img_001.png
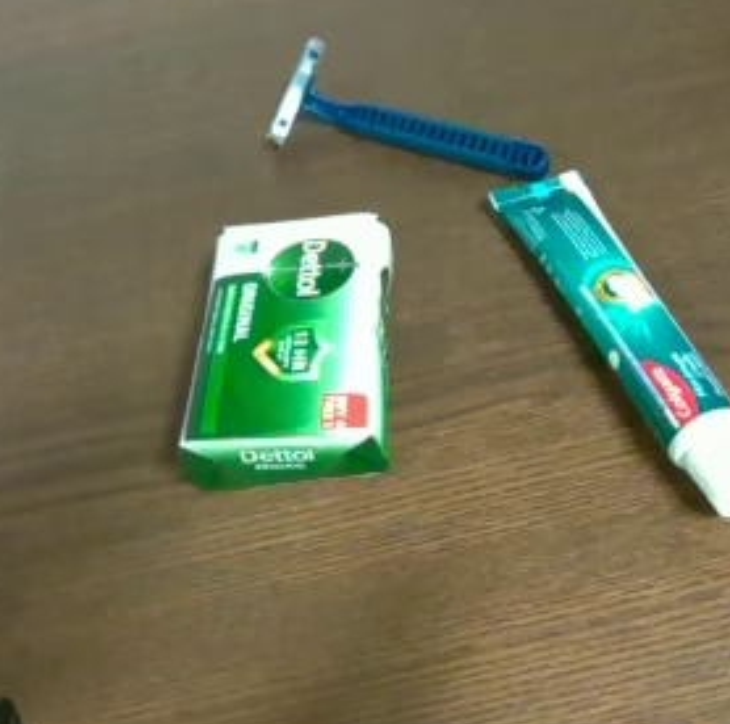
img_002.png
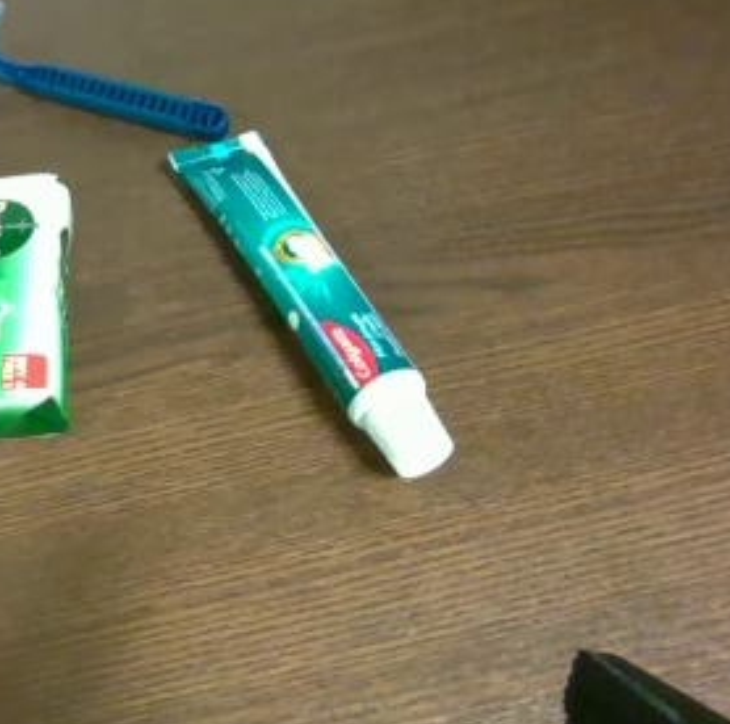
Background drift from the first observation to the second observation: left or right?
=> left
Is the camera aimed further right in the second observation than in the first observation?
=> yes
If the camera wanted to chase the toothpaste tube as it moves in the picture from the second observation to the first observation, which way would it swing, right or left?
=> right
